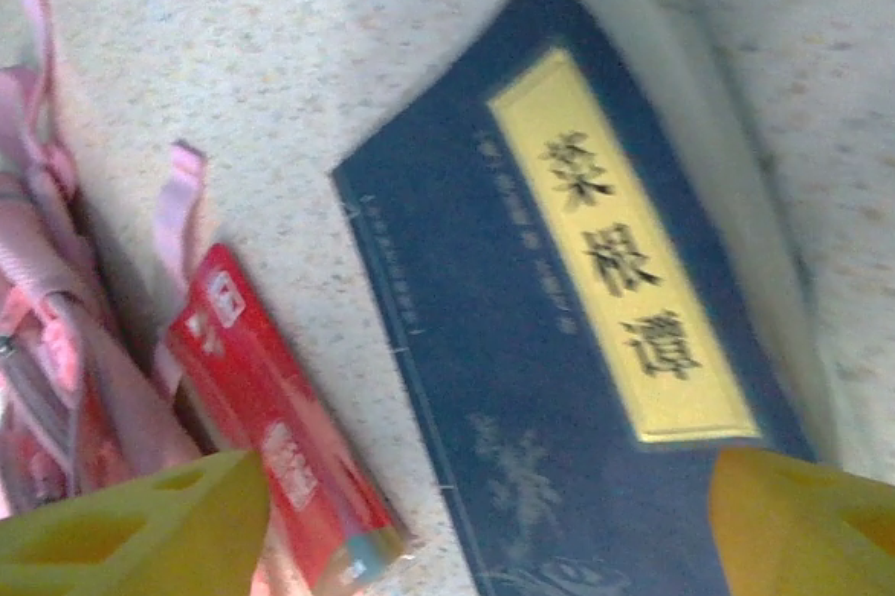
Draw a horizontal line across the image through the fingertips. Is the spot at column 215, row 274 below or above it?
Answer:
above
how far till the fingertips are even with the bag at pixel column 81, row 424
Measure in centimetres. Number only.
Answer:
14.8
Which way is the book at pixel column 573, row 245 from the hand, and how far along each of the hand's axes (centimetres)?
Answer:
2.1 to the right, 1.2 up, 6.1 forward
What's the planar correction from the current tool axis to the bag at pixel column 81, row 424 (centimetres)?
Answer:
19.0 to the left, 12.2 down
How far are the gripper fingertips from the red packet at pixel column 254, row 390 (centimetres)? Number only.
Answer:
20.8
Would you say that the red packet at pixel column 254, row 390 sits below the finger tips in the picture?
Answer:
no
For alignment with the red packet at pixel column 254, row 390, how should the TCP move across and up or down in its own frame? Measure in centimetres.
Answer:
10.4 to the left, 10.2 down
